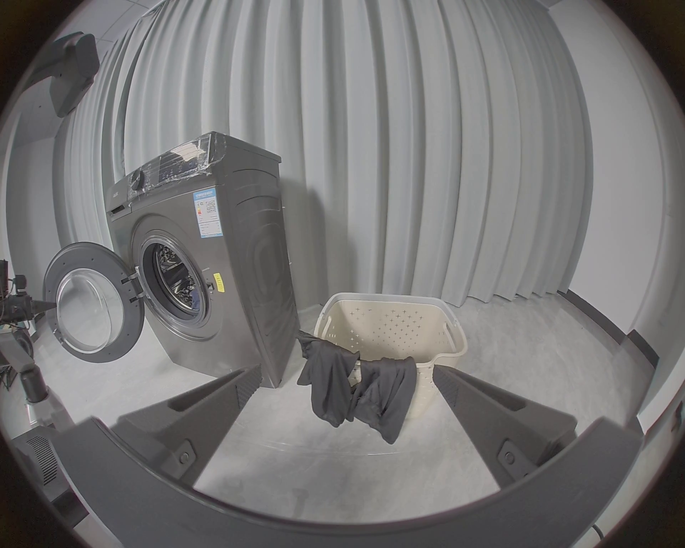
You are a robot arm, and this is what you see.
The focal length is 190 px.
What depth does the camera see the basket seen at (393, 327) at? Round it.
Approx. 26 inches

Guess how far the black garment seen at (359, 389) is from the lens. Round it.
Approx. 16 inches

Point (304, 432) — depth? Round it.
Approx. 19 inches

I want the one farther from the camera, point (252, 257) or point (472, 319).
Point (472, 319)

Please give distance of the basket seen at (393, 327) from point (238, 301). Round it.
Approx. 21 inches

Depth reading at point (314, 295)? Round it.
Approx. 45 inches

